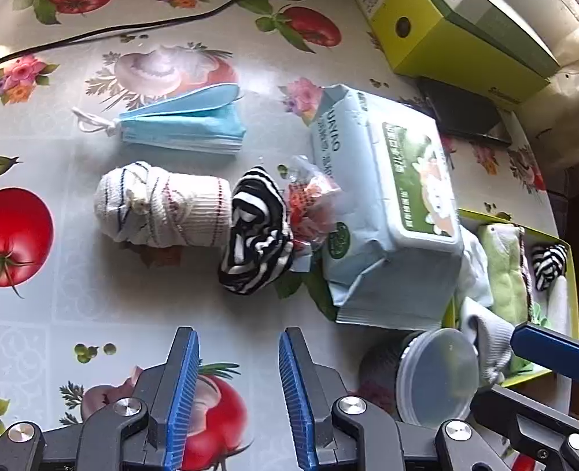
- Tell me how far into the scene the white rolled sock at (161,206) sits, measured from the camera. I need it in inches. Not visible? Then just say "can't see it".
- ~7.1 inches.
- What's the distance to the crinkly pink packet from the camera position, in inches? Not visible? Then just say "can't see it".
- ~8.6 inches.
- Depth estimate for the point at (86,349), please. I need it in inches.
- ~7.0 inches.
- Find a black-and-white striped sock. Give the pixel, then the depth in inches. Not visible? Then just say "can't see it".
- (257,239), 8.1 inches
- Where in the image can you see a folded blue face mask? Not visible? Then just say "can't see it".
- (183,122)
